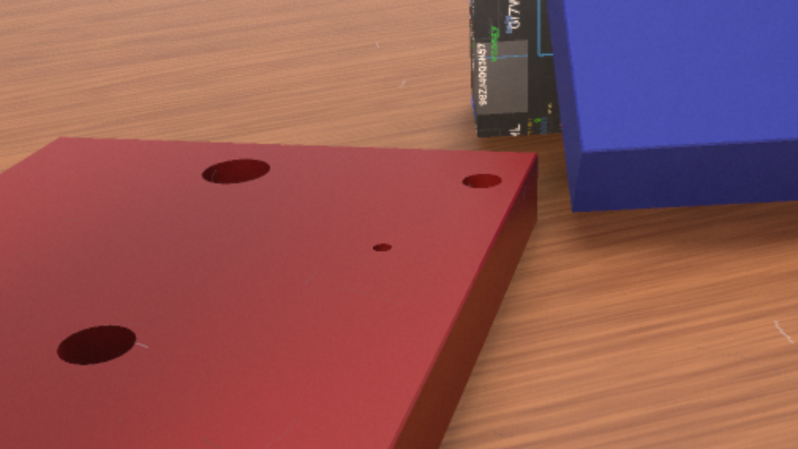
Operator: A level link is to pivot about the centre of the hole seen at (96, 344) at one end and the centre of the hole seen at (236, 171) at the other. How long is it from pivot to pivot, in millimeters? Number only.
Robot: 98
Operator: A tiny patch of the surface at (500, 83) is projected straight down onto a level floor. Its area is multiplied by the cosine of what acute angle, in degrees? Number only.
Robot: 90
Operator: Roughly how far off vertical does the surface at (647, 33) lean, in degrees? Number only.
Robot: 55
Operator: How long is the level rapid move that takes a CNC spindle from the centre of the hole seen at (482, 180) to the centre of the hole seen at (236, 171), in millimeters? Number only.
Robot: 70
